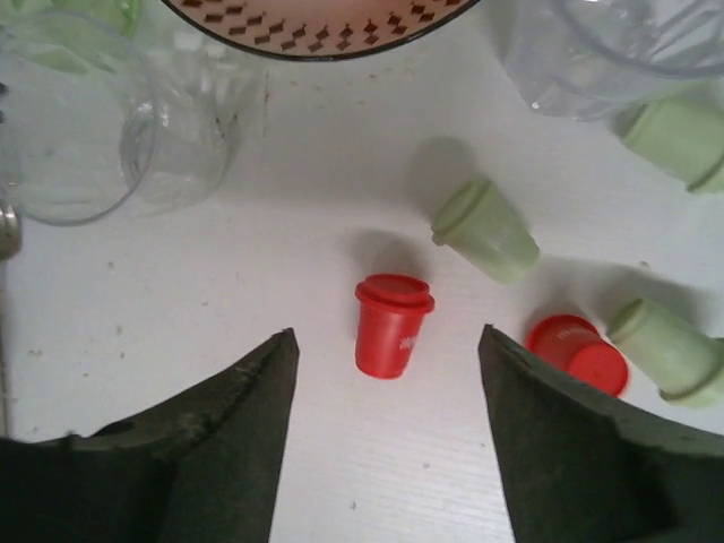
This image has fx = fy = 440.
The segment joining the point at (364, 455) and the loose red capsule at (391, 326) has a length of 8.2 cm.
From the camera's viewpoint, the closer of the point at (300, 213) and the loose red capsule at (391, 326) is the loose red capsule at (391, 326).
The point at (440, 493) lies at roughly 22.8 cm from the camera.
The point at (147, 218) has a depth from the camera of 23.2 cm.
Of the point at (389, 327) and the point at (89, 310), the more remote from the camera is the point at (89, 310).
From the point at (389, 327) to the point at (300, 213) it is 7.4 cm.
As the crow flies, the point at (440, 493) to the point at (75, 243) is 23.5 cm.
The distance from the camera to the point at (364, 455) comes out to 23.0 cm.
